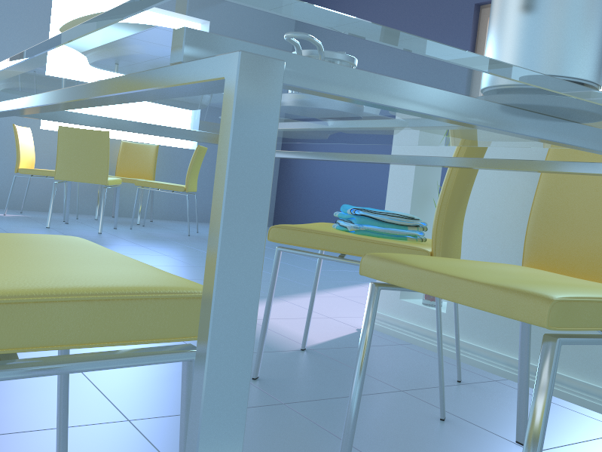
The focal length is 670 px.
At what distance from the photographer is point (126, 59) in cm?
62

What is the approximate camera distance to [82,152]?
14.8ft

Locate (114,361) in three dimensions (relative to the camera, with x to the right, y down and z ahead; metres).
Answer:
(-0.15, 0.11, 0.54)

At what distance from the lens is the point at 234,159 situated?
1.27ft

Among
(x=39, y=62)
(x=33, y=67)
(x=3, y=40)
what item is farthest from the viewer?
(x=3, y=40)

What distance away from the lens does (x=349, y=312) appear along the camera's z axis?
266 cm

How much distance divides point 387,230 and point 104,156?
11.0 feet

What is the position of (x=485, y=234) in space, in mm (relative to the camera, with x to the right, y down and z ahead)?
(557, 25, 2021)

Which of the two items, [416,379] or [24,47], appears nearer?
[416,379]

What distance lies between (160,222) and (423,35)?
2.81 meters

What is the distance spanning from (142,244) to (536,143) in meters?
3.53

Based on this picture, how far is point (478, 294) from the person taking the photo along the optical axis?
913mm

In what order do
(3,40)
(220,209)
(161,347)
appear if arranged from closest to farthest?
(220,209)
(161,347)
(3,40)

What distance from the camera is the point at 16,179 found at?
5.65 metres

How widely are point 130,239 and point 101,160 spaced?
23.9 inches

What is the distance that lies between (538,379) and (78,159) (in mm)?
4162

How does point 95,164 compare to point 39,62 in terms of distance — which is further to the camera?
point 95,164

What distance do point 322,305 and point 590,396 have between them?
4.03 feet

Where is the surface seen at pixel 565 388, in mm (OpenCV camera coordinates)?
(692, 423, 1761)

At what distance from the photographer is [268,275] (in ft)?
11.3

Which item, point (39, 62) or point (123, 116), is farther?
point (123, 116)

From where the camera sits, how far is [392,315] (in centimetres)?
234

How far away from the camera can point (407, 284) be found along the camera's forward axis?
1035mm
